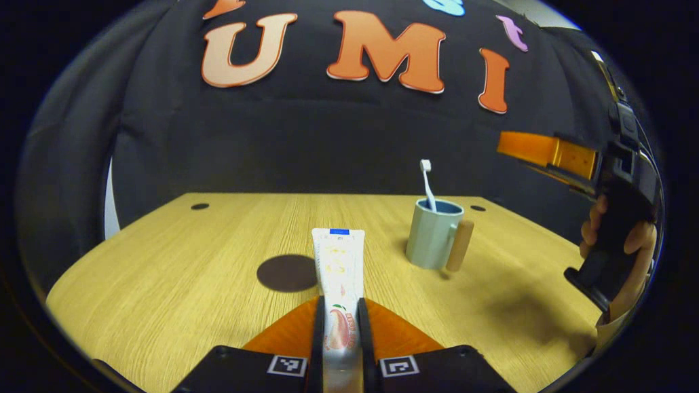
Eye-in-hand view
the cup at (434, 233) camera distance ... 30 cm
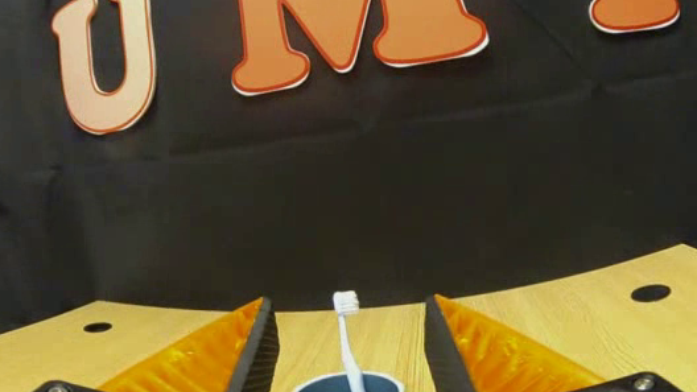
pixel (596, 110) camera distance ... 46 cm
